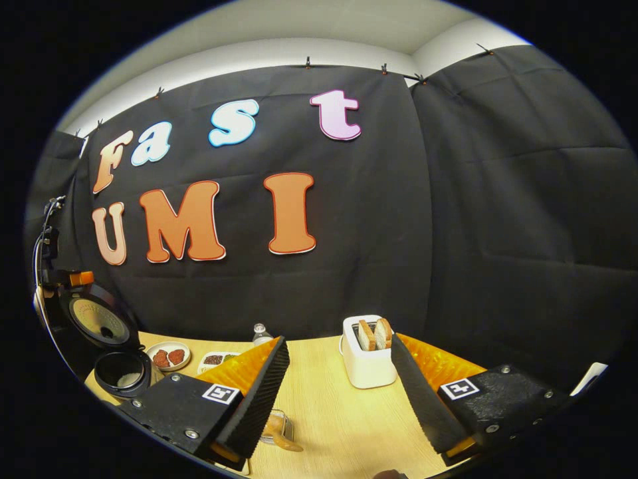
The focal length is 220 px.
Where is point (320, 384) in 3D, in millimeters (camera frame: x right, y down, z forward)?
(-5, 457, 463)

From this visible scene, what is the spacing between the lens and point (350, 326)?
1.702ft

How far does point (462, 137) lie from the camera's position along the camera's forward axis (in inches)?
22.22

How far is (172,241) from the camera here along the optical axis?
0.663m

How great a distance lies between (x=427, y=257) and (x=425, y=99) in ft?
2.693

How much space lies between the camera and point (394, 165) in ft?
2.423

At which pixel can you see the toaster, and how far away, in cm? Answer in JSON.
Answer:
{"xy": [369, 356], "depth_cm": 39.2}

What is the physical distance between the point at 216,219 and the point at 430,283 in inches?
34.83

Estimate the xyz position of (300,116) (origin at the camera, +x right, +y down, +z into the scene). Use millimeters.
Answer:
(-80, -519, 672)

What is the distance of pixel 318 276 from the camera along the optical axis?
767 millimetres

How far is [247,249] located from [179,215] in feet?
0.991

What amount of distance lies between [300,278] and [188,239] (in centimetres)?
45.1

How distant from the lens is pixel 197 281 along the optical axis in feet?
2.322

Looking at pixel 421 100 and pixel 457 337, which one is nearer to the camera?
pixel 457 337

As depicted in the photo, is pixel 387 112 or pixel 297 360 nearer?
pixel 297 360

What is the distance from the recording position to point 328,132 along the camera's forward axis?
0.697m

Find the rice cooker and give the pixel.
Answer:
(107, 345)

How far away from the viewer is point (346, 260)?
76.9 cm
